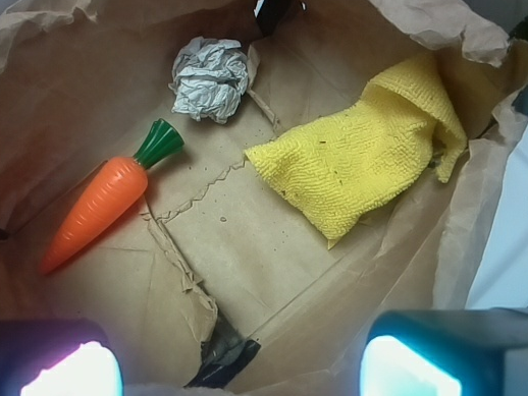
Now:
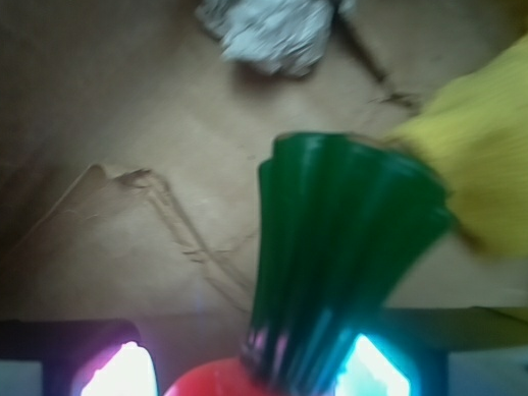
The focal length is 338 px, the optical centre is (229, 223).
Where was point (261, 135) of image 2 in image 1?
[198, 156]
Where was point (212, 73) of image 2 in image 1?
[177, 119]
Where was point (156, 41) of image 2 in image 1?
[147, 99]
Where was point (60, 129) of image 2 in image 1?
[90, 141]
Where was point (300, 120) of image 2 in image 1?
[221, 149]
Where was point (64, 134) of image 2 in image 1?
[92, 144]
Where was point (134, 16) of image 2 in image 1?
[135, 87]
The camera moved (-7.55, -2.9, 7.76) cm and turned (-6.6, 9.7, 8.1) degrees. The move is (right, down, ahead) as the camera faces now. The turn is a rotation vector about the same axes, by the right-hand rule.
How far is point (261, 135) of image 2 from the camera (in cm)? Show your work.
In image 1: (198, 156)
Lens distortion: small
With the camera's turn undone = (198, 156) rotated by (6.6, -9.7, -8.1) degrees = (124, 121)
Parallax in x = 124 - 261 = -137 px
Pixels from centre = 124 - 229 = -105 px
Depth = (focal length × move right - pixels from centre × move ahead) / parallax = (338 × (-7.55) - (-105) × 7.76) / (-137) = (-2551.9 - (-814.8)) / (-137) = -1737.1 / (-137) = 12.7 cm
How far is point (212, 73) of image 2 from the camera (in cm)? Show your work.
In image 1: (177, 119)
Lens distortion: small
With the camera's turn undone = (177, 119) rotated by (6.6, -9.7, -8.1) degrees = (94, 82)
Parallax in x = 94 - 212 = -118 px
Pixels from centre = 94 - 229 = -135 px
Depth = (focal length × move right - pixels from centre × move ahead) / parallax = (338 × (-7.55) - (-135) × 7.76) / (-118) = (-2551.9 - (-1047.6)) / (-118) = -1504.3 / (-118) = 12.7 cm
